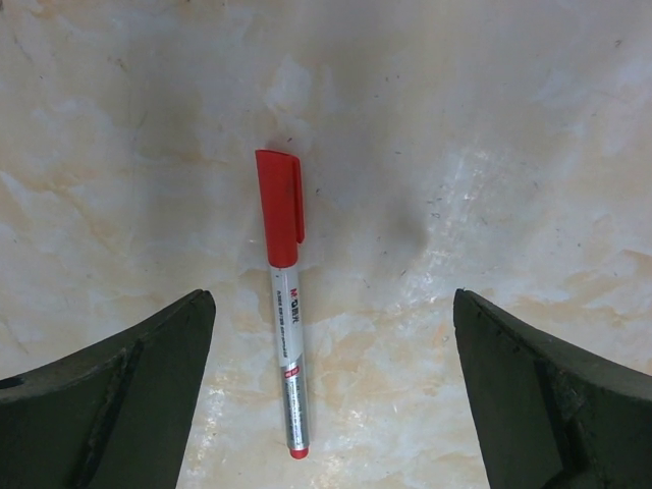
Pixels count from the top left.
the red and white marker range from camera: 14.6 cm
